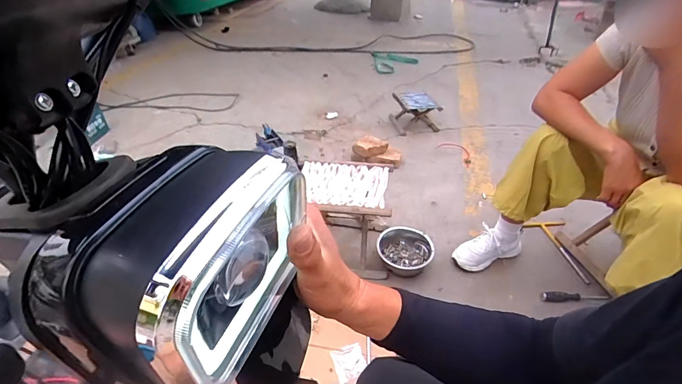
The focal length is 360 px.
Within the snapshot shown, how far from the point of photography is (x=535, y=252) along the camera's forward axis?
1247 millimetres

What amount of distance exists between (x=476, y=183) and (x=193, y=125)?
1513 mm

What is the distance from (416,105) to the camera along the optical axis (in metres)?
1.89

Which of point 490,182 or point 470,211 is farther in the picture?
point 490,182

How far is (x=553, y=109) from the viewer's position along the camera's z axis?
2.997ft

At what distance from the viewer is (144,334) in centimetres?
16.3

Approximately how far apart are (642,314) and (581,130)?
74.2 centimetres

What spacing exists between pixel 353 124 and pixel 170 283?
1.87 m

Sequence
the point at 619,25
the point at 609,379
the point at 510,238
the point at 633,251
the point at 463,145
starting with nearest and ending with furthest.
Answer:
the point at 609,379 < the point at 633,251 < the point at 619,25 < the point at 510,238 < the point at 463,145

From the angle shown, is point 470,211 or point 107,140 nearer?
point 470,211

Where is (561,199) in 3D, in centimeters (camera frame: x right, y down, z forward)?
(59.2, 2.0, 96.8)

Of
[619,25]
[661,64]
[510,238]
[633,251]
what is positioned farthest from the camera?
[510,238]

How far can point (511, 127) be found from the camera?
1947 millimetres

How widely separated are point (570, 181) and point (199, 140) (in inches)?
66.13

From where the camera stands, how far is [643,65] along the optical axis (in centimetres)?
82.2

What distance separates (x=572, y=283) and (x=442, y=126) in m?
1.06

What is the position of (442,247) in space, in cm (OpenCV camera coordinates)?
(35.6, 19.3, 126.0)

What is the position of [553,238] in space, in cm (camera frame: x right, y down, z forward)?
(75.7, 16.7, 128.3)

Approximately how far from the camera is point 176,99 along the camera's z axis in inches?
89.19

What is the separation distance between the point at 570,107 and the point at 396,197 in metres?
0.70

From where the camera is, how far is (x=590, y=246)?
1.22 m

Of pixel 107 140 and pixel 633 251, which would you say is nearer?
pixel 633 251

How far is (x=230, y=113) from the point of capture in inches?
82.28
